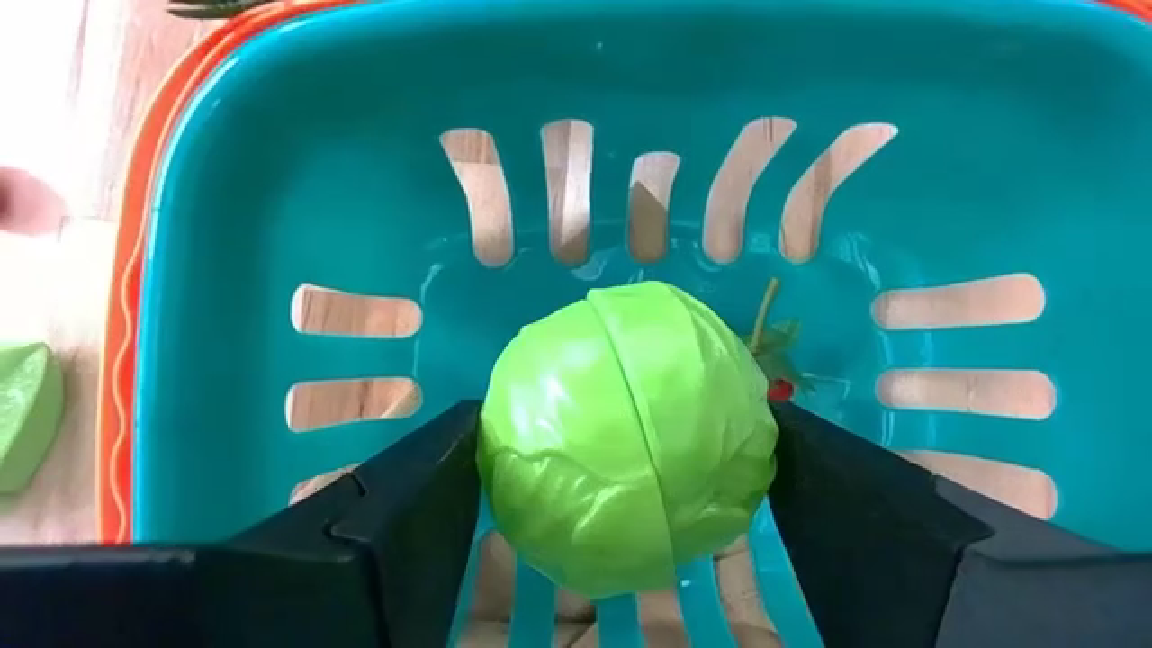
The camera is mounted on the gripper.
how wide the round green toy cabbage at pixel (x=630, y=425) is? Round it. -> 0.05 metres.
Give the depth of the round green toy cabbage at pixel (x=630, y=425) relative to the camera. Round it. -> 0.09 metres.
